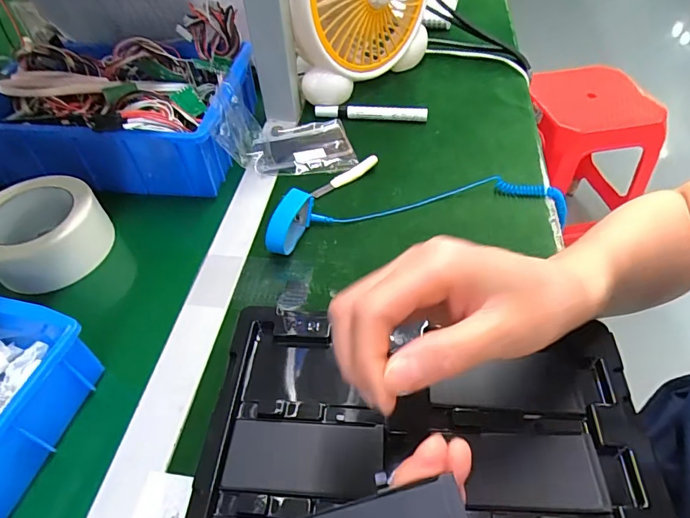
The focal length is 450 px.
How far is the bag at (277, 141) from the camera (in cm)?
50.2
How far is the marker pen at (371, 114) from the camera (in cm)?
56.9
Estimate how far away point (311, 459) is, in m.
0.278
